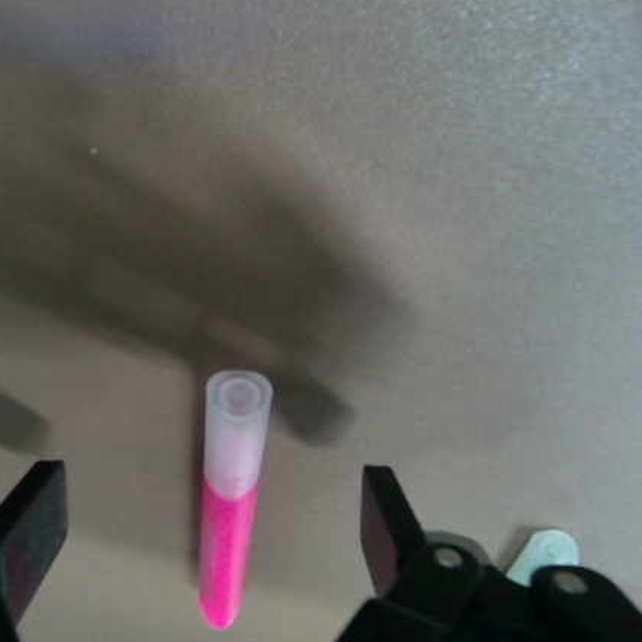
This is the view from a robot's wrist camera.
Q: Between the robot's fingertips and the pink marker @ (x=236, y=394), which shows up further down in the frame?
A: The robot's fingertips.
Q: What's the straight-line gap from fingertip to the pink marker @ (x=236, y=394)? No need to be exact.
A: 2 in.
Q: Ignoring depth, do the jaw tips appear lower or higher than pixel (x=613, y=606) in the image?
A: Higher.
